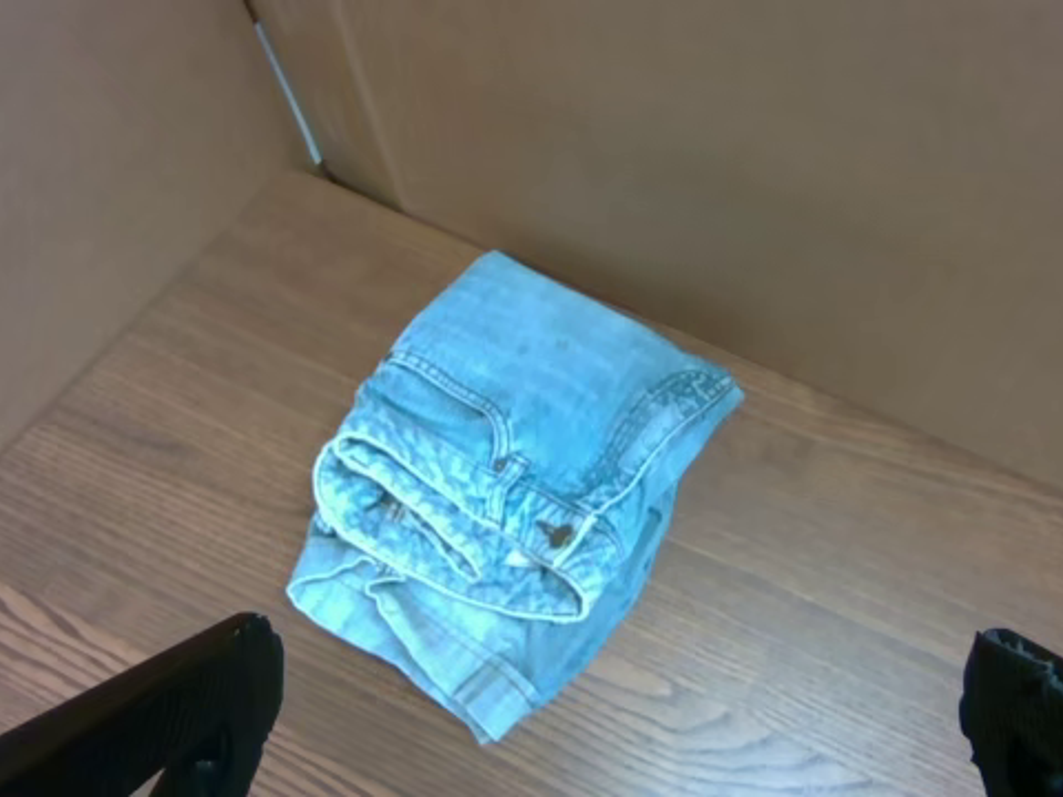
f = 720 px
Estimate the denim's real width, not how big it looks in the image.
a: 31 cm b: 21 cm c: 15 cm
b
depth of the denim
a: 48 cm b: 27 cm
a
